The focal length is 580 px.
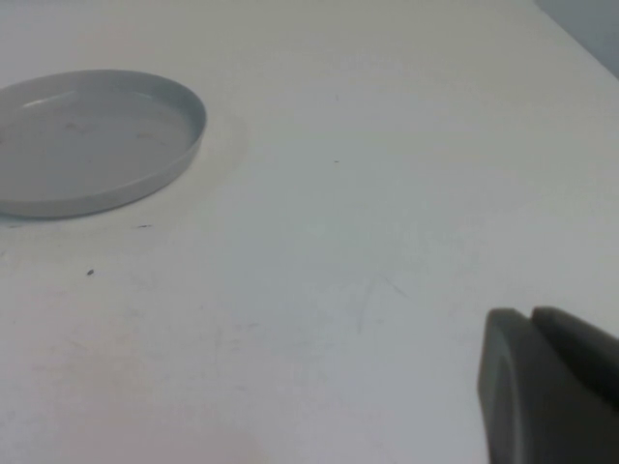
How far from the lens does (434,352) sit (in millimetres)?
307

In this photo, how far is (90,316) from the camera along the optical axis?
0.32 metres

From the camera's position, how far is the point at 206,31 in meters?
0.61

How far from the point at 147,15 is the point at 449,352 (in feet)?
1.66

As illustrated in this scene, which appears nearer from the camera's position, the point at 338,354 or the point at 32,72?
the point at 338,354

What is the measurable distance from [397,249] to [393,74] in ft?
0.79

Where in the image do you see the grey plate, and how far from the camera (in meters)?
[86,135], 0.450 meters

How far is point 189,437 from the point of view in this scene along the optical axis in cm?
26.7

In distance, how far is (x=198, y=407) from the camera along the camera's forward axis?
0.28 metres

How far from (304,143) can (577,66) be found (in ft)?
0.99

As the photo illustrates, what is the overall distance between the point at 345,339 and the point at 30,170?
0.849ft

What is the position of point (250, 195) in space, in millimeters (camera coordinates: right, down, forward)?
(-40, -34, 403)

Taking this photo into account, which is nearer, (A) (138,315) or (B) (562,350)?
(B) (562,350)

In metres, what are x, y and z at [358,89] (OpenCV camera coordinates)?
(0.045, -0.138, 0.522)

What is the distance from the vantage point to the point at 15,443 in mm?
263

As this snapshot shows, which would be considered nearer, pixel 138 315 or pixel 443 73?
pixel 138 315

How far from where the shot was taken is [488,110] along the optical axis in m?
0.50

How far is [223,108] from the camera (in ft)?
1.61
